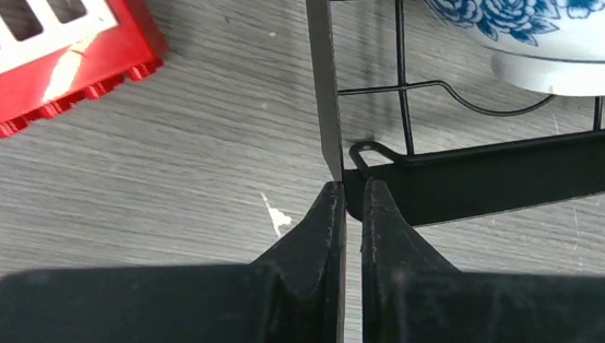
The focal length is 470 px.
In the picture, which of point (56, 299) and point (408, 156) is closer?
point (56, 299)

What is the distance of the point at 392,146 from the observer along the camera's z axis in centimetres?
21.6

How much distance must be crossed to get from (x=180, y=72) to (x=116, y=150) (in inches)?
1.65

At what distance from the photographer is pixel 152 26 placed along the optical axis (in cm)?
17.7

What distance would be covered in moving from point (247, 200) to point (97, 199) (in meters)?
0.061

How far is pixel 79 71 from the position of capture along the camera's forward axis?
16.0 centimetres

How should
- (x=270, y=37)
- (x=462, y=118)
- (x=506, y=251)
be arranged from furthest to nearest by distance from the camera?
(x=506, y=251), (x=462, y=118), (x=270, y=37)

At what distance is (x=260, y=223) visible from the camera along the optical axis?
222mm

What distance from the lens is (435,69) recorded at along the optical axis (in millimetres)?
205

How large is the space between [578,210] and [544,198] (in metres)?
0.100

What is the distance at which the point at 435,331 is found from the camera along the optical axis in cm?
3.2

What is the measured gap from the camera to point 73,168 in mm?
204

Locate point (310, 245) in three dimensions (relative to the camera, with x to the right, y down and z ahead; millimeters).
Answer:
(2, 14, 94)

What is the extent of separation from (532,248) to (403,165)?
0.385 feet

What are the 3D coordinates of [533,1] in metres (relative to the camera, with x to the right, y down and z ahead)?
(0.057, -0.042, 0.108)

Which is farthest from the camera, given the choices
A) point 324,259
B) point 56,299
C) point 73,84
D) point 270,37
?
point 270,37

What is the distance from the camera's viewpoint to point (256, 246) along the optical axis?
22.6cm

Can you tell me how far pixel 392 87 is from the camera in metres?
0.203

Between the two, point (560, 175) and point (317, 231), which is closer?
point (317, 231)

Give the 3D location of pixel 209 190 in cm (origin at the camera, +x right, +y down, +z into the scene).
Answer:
(-4.0, 0.8, 21.4)

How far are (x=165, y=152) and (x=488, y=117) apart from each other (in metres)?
0.147

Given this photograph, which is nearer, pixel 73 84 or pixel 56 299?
pixel 56 299

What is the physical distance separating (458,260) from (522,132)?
7.4 cm
